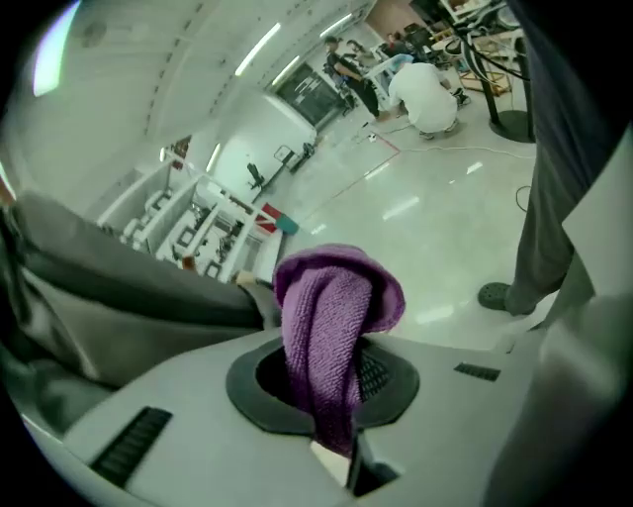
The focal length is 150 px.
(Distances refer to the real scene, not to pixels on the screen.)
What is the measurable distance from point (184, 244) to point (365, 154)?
2.465 meters

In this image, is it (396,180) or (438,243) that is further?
(396,180)

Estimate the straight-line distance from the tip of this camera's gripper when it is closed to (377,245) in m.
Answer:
1.056

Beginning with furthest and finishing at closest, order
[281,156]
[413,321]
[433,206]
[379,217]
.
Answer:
1. [281,156]
2. [379,217]
3. [433,206]
4. [413,321]

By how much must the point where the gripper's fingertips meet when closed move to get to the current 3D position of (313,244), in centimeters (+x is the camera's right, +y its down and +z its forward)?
(-5.8, -14.3, 159.6)

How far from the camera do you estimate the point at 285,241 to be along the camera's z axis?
7.722 ft

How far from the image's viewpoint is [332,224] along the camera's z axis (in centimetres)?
161.4

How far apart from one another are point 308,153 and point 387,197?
12.676 ft

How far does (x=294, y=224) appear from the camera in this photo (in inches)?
84.25

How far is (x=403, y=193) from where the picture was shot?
1087 mm

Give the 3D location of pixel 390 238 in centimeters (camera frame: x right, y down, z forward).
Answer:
(52.2, -9.9, 100.9)

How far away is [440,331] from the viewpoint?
54.0 centimetres

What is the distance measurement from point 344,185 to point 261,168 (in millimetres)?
4245

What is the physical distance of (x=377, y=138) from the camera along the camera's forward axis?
181.7 centimetres

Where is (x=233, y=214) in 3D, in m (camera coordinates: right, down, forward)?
(-1.271, -0.572, 2.073)

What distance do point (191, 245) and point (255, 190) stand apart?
4.856 meters

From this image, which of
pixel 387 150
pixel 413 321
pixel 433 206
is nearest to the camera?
pixel 413 321

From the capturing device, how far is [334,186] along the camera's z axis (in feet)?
6.658

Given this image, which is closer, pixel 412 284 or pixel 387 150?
pixel 412 284

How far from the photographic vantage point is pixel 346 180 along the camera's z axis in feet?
6.106

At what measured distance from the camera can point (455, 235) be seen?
671 millimetres

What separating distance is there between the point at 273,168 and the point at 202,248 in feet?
13.765

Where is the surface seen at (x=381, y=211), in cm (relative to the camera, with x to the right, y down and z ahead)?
(53.8, -34.1, 118.0)

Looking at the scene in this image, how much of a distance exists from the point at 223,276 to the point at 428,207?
189.9 cm

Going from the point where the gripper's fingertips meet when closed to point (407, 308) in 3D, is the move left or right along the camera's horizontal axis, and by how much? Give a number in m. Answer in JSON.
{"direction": "right", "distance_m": 0.480}

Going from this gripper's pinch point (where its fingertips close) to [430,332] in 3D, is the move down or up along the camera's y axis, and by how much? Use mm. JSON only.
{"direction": "down", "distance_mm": 335}

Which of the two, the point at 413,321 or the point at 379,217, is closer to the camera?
the point at 413,321
